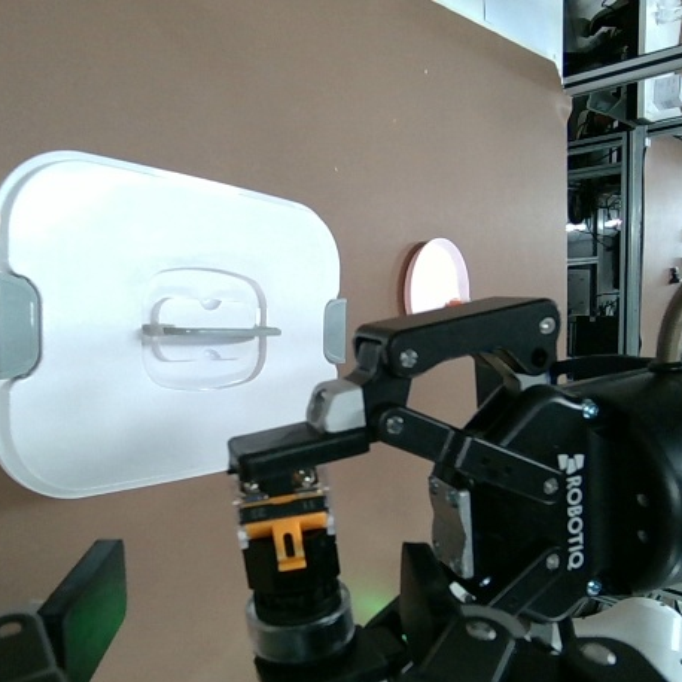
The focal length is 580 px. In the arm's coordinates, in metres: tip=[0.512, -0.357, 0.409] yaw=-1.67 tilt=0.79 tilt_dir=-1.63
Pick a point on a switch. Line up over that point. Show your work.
Switch: at (289, 538)
Where the gripper would land: (261, 582)
Error right in the image ~ 0.001 m
Error up in the image ~ 0.015 m
Image right, in the arm's axes = (cos(yaw), sin(yaw)) = (cos(-1.67), sin(-1.67)) = (-0.099, -0.995)
Image up, in the arm's axes = (-sin(yaw), cos(yaw)) = (0.995, -0.099)
Move = error right * image right + error up * image up = 0.001 * (-0.099, -0.995) + 0.015 * (0.995, -0.099) = (0.015, -0.002) m
Target = tip + move = (0.512, -0.357) + (0.015, -0.002) = (0.527, -0.359) m
Length of the move = sqrt(0.015**2 + (-0.002)**2) = 0.015 m
Already lined up (within 0.02 m)? 0.015 < 0.02, so yes
